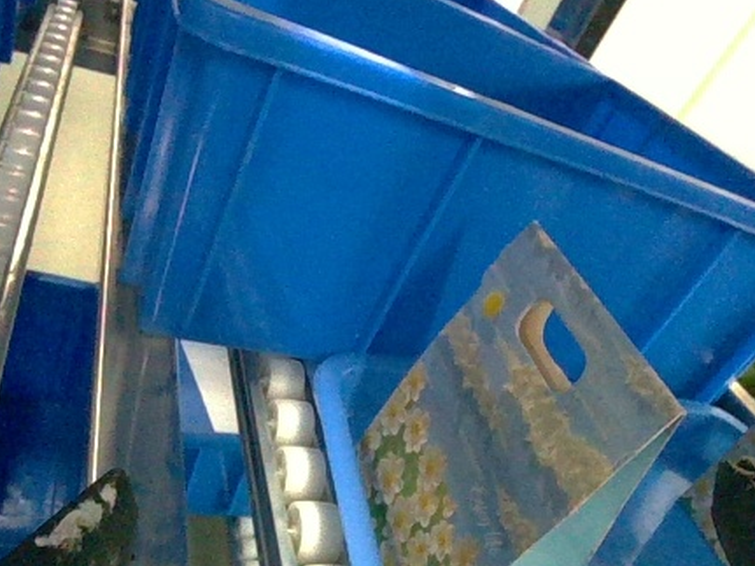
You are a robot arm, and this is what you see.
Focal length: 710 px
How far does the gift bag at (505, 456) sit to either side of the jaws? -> About 0.042 m right, I think.
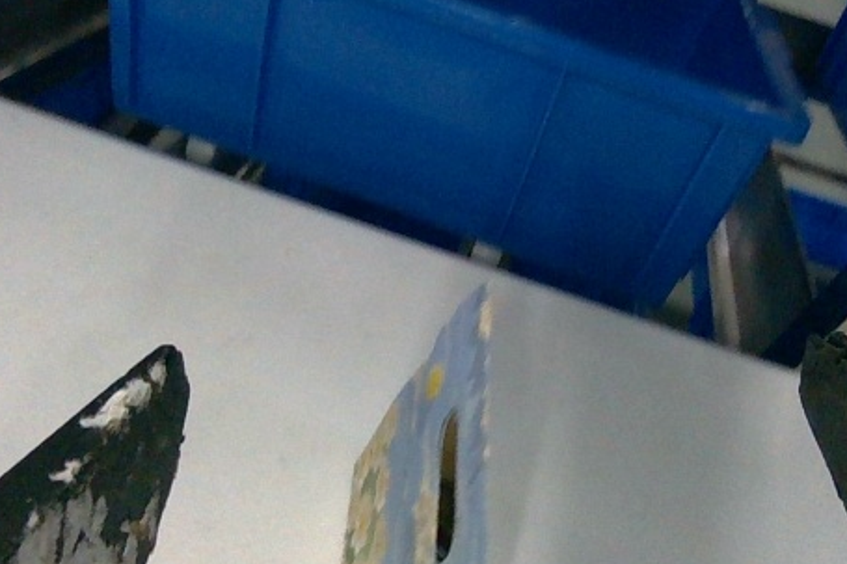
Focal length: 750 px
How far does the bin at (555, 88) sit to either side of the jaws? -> About 0.063 m right, I think.
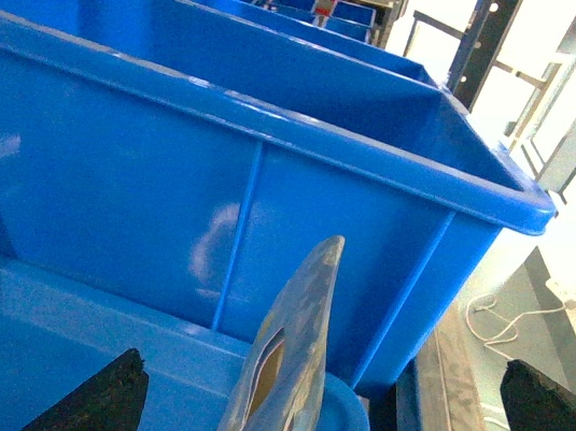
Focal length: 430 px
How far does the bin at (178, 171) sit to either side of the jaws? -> About 0.070 m left, I think.
